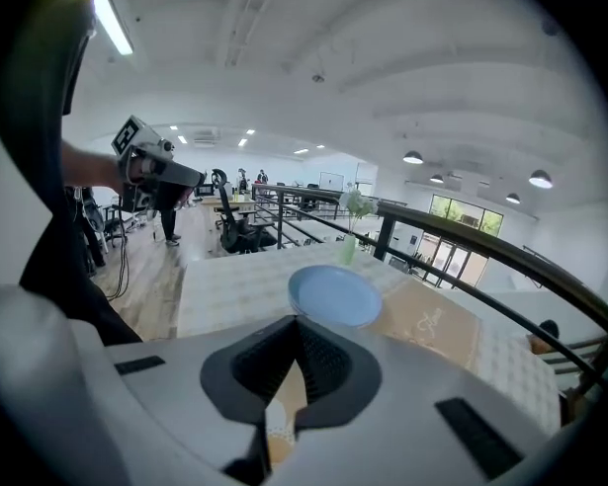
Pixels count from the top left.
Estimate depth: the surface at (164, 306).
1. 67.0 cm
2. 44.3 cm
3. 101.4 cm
3.
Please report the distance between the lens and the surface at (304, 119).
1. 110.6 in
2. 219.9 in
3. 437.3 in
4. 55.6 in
1.
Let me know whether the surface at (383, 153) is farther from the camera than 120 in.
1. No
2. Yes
2.
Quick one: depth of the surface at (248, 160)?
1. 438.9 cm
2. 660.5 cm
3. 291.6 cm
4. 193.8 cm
1.
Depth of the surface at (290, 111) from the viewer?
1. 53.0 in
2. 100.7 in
2.
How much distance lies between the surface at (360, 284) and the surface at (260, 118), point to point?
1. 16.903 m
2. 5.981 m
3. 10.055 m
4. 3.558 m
4.
